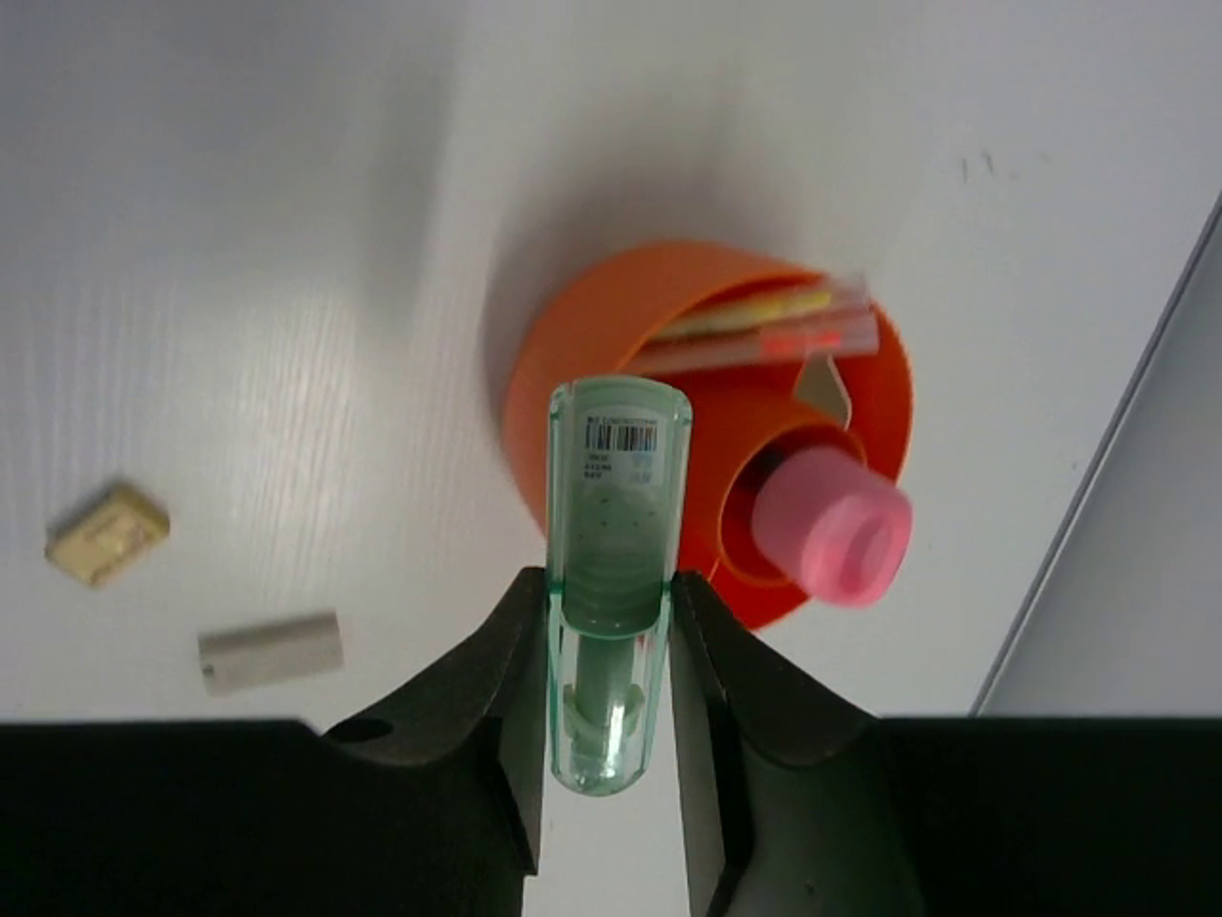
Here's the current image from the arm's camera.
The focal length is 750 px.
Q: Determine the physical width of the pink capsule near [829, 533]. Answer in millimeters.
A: 47 millimeters
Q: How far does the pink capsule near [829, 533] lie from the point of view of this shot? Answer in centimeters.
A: 21.8 centimeters
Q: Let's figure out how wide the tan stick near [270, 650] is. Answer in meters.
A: 0.027 meters
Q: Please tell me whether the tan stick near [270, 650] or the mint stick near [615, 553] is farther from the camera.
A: the tan stick
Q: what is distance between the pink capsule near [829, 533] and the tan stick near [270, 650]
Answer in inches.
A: 9.2 inches
